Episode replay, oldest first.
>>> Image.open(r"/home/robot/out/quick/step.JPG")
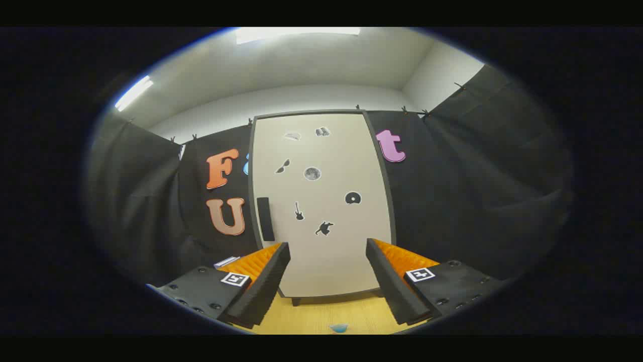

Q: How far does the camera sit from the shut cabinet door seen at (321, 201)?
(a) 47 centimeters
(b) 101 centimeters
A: (a)
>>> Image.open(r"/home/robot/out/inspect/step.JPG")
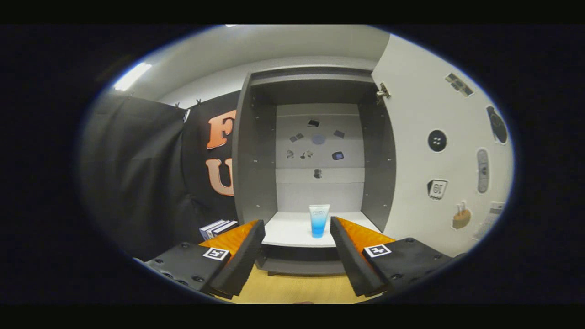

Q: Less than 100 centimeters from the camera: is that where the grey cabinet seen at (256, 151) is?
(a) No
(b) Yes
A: (b)
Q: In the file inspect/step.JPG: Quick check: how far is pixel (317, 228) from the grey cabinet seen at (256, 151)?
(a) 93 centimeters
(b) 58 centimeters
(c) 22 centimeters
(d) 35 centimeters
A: (d)
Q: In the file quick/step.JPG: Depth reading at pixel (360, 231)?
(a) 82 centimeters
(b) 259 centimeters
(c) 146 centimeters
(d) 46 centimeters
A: (d)
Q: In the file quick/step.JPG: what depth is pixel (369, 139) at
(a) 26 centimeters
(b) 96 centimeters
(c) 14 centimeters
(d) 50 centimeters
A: (d)
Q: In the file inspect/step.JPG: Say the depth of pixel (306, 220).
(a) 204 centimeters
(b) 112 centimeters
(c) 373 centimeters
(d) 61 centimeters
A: (d)
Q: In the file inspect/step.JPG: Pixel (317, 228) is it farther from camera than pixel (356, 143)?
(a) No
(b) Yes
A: (a)
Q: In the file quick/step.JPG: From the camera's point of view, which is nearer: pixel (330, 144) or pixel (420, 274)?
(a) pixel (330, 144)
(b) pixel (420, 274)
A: (b)
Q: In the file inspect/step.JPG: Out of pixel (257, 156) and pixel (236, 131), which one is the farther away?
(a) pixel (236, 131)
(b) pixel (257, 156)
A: (b)
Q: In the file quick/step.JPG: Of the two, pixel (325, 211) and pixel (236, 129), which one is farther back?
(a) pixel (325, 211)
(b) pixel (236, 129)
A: (b)
